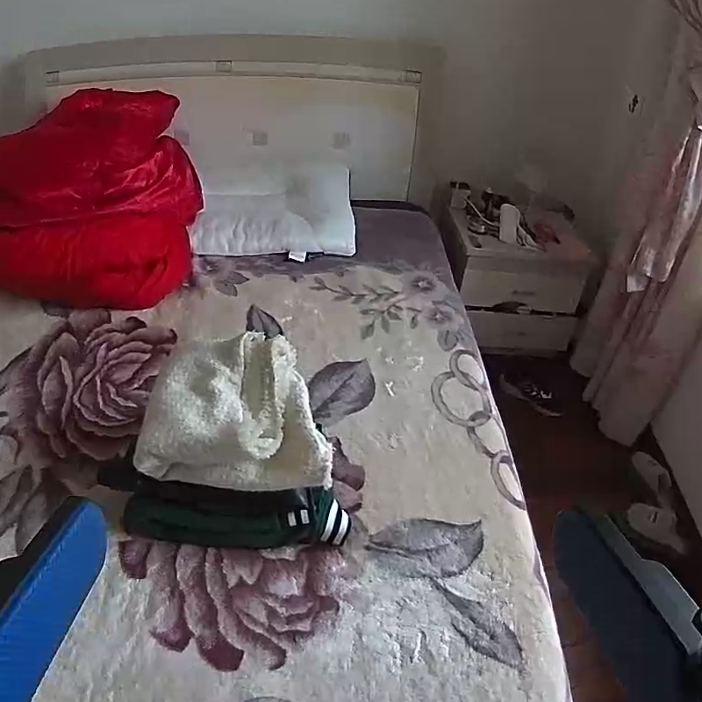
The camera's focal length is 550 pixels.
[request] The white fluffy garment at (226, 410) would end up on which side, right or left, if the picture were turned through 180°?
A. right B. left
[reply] A
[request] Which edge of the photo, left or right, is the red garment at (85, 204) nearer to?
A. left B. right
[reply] A
